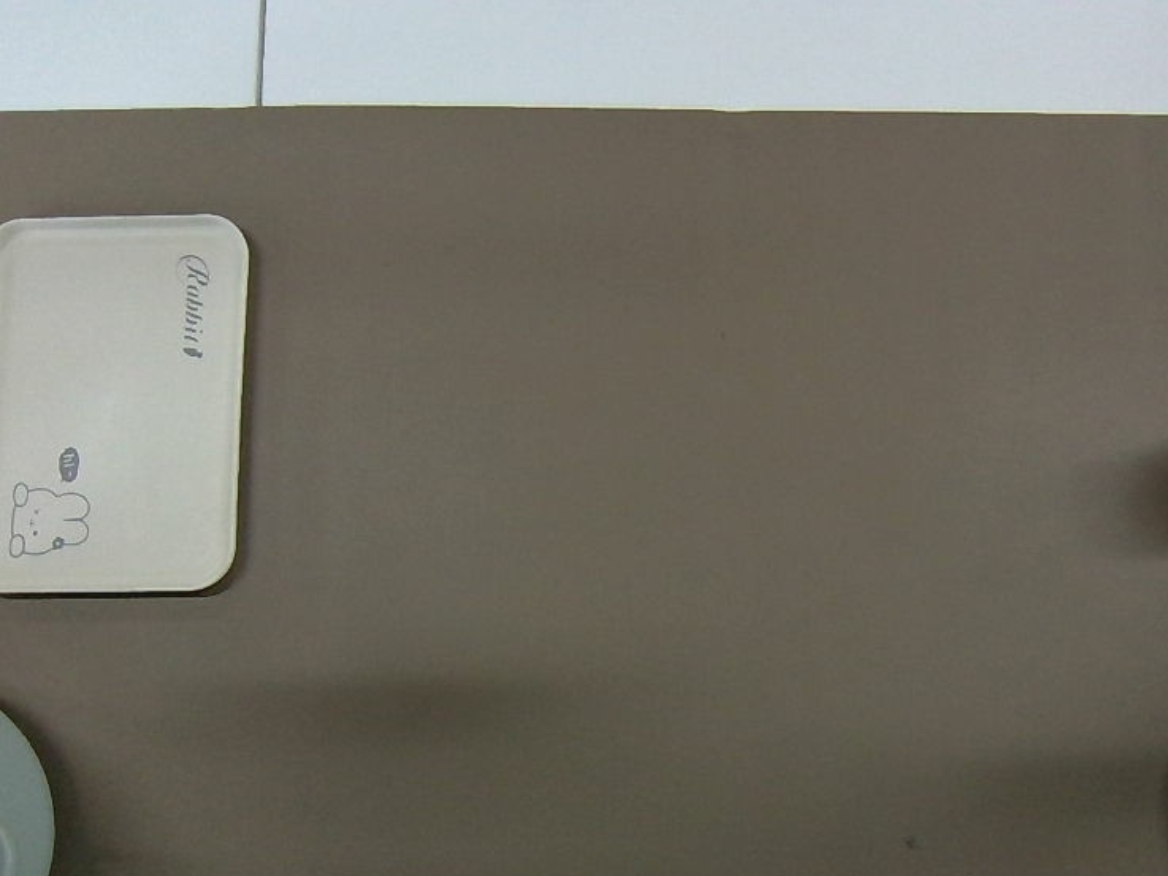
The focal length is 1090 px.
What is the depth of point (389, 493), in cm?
87.3
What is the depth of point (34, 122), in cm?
91.3
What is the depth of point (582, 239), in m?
0.889
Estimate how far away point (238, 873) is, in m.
0.827
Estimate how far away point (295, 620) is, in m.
0.850
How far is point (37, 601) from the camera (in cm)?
84.8
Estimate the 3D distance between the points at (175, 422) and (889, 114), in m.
0.634
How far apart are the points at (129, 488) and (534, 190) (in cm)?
40.2
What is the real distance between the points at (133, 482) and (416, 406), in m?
0.228
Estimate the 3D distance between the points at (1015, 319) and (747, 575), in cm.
30.3
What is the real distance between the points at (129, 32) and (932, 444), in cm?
75.8
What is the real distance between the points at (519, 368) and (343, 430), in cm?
15.0
